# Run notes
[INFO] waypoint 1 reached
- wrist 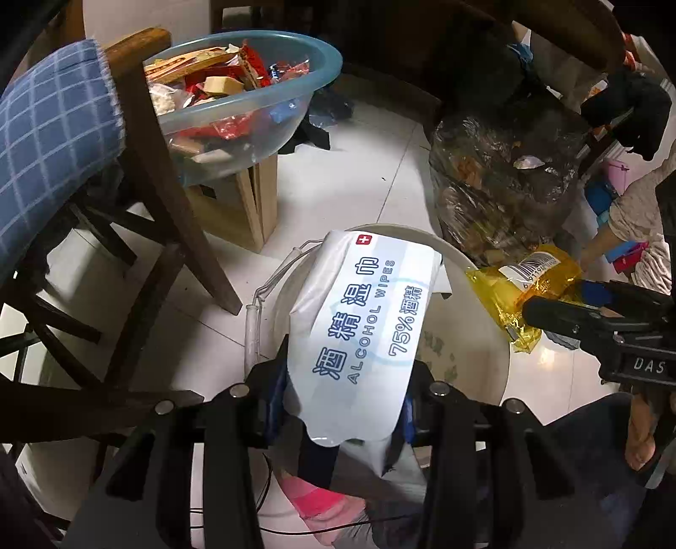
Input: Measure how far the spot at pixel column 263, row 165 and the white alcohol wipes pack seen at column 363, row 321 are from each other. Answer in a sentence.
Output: Measured point to point, the spot at pixel column 263, row 165 and the white alcohol wipes pack seen at column 363, row 321 are 33 cm apart.
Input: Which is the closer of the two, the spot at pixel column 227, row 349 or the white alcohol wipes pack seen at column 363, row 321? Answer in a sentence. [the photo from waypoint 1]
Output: Checking the spot at pixel column 227, row 349 against the white alcohol wipes pack seen at column 363, row 321, the one with less depth is the white alcohol wipes pack seen at column 363, row 321.
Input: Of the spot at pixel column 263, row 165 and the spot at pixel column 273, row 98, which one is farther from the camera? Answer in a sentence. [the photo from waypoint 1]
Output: Between the spot at pixel column 263, row 165 and the spot at pixel column 273, row 98, the one that lies farther from the camera is the spot at pixel column 263, row 165.
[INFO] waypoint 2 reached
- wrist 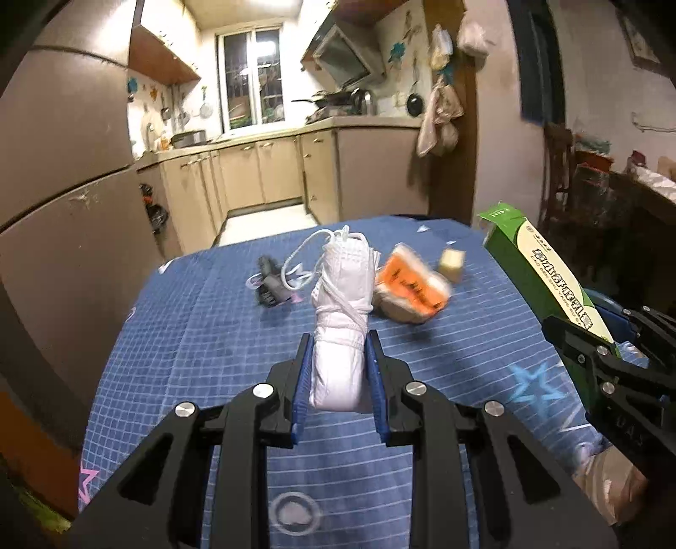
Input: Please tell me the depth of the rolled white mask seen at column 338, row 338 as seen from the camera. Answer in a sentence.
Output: In this image, the depth of the rolled white mask seen at column 338, row 338 is roughly 11 cm.
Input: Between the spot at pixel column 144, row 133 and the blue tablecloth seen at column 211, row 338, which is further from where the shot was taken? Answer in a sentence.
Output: Comparing how far the blue tablecloth seen at column 211, row 338 and the spot at pixel column 144, row 133 are from the camera, the farther is the spot at pixel column 144, row 133.
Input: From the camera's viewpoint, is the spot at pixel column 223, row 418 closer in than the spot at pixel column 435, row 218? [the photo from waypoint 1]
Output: yep
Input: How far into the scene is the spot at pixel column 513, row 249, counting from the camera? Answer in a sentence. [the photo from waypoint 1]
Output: From the lens, the spot at pixel column 513, row 249 is about 53 cm away.
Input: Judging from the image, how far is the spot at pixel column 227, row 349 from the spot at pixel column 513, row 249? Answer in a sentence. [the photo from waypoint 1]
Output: The distance from the spot at pixel column 227, row 349 to the spot at pixel column 513, row 249 is 66 cm.
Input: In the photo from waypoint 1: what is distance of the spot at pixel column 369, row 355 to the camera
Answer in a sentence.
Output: The distance between the lens and the spot at pixel column 369, row 355 is 9 cm.
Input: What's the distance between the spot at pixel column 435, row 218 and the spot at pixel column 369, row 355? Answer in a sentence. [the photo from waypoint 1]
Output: Measured point to point, the spot at pixel column 435, row 218 and the spot at pixel column 369, row 355 are 64 cm apart.
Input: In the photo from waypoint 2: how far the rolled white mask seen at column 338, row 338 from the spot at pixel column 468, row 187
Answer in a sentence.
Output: The 3D distance between the rolled white mask seen at column 338, row 338 and the spot at pixel column 468, row 187 comes to 121 cm.
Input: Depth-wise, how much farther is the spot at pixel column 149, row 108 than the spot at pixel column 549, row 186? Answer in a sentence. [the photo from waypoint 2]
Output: The depth gap between the spot at pixel column 549, row 186 and the farther spot at pixel column 149, row 108 is 28 cm.
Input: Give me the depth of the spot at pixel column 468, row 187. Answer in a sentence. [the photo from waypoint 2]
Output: The range from the camera to the spot at pixel column 468, row 187 is 105 cm.
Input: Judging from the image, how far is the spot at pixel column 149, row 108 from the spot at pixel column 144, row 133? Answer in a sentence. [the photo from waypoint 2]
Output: The segment joining the spot at pixel column 149, row 108 and the spot at pixel column 144, row 133 has a length of 33 cm.
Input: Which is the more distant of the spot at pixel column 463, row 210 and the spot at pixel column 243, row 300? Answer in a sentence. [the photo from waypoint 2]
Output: Between the spot at pixel column 463, row 210 and the spot at pixel column 243, row 300, the greater distance from the camera belongs to the spot at pixel column 463, row 210.
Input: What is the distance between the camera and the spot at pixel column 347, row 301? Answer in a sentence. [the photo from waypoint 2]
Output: Relative to the camera, the spot at pixel column 347, row 301 sits at a depth of 12 cm.
